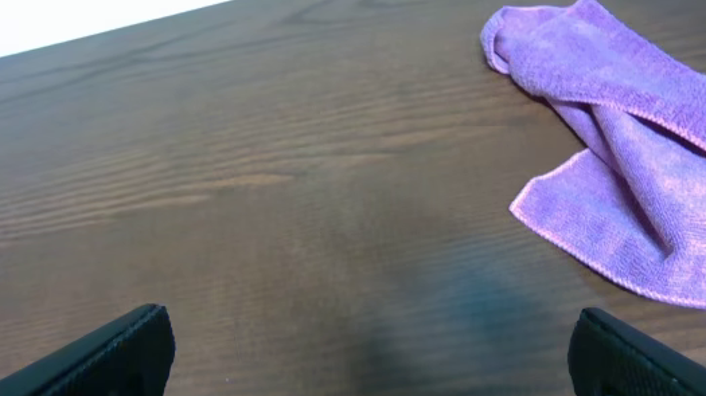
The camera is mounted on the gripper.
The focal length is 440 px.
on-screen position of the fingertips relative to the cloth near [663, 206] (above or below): below
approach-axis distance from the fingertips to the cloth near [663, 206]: 11.4 centimetres
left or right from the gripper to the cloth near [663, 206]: right
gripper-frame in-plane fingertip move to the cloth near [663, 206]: right 14.7 centimetres / down 3.5 centimetres
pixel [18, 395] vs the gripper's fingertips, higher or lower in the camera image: lower
